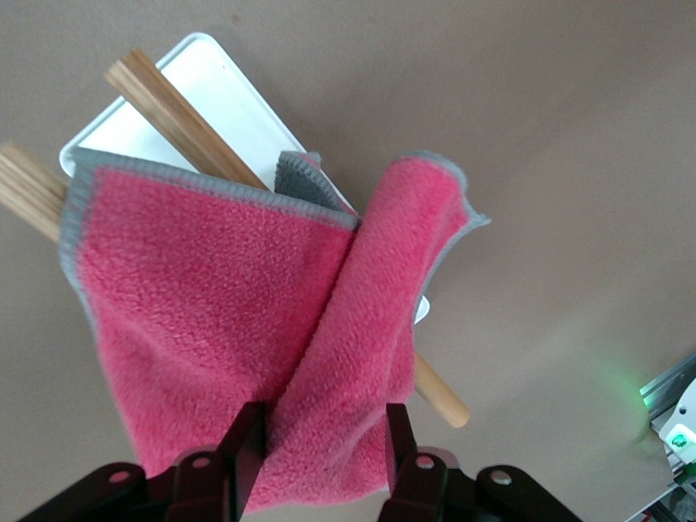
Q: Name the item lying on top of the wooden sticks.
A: the pink cloth
Q: The white tray at (234, 103) and pixel (45, 371): distance? Roughly is fine.
A: 21 cm
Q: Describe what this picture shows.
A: A black gripper is at a fluffy pink cloth with grey edging, which lies over wooden sticks and a white tray-like object on a plain beige-grey surface.
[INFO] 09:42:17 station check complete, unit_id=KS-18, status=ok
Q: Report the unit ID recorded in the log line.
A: The unit ID in the log line is KS-18.
